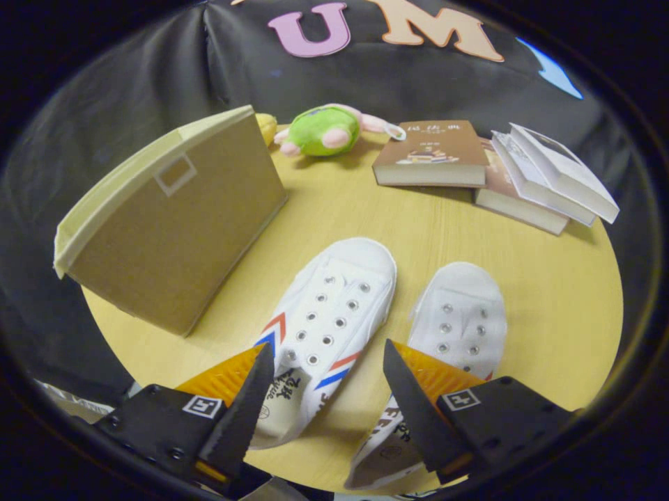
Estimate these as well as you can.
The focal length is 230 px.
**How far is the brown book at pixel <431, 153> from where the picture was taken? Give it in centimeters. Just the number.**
28.8

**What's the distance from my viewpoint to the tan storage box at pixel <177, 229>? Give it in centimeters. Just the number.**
17.7

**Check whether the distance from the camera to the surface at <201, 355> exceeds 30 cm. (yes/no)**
no

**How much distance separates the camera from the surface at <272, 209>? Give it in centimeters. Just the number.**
31.4

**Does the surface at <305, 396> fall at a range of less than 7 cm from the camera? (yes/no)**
no

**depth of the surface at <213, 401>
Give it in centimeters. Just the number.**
6.0

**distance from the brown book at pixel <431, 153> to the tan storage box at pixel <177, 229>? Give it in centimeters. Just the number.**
34.1

